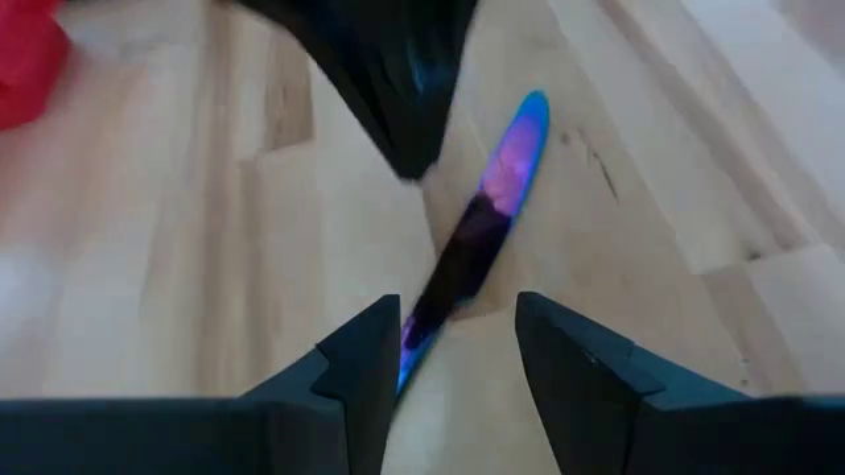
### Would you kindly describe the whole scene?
A shiny, iridescent purple and blue object lies on a light wooden surface, between dark gripper fingers at the bottom of the view. Another dark object reaches in from the top, and part of something red is visible at the upper left.

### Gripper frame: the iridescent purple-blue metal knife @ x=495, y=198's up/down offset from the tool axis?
up by 12 millimeters

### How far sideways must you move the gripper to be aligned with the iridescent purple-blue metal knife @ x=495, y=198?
right by 18 millimeters

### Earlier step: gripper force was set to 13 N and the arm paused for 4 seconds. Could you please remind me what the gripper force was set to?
13 N.

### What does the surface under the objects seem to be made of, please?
Light-coloured wood.

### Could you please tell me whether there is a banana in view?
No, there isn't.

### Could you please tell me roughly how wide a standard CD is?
A standard CD is about 12 centimetres across.

